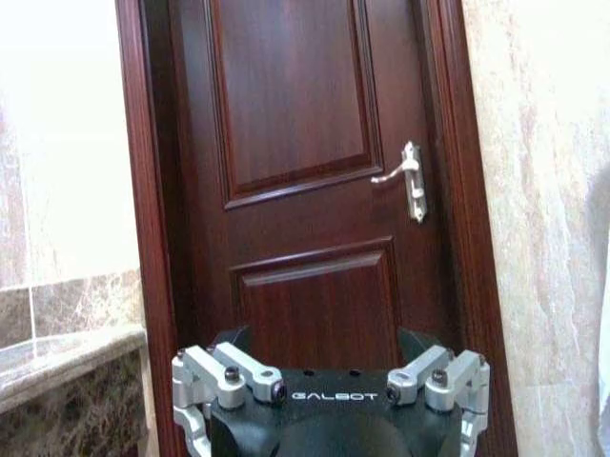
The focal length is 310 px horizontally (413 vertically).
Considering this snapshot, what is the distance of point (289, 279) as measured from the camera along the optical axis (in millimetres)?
833

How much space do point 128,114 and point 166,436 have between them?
625mm

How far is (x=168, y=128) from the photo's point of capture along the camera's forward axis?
0.854m

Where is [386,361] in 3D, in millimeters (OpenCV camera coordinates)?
(197, 241, 778)

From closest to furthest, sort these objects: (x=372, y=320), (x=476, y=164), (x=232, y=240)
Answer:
1. (x=476, y=164)
2. (x=372, y=320)
3. (x=232, y=240)

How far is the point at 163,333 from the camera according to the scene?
0.780 m

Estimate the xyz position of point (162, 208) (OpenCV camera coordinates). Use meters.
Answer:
(-0.375, -0.049, 0.798)

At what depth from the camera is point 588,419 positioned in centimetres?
59.7

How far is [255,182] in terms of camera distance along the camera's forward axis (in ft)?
2.807

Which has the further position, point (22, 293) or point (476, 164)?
point (22, 293)

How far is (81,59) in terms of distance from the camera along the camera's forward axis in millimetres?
866

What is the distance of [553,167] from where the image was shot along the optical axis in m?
0.617

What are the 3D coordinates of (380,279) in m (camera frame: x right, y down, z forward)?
(0.183, 0.087, 0.782)

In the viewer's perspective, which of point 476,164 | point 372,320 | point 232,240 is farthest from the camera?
point 232,240

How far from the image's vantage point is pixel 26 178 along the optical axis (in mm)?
893

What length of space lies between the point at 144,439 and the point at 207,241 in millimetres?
410

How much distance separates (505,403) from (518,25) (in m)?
0.577

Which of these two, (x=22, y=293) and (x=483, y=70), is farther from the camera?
(x=22, y=293)

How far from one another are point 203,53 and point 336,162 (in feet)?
1.509

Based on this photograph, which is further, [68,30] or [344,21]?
[68,30]

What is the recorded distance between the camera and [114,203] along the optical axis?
2.735 ft

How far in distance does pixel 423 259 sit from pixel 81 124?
961 mm
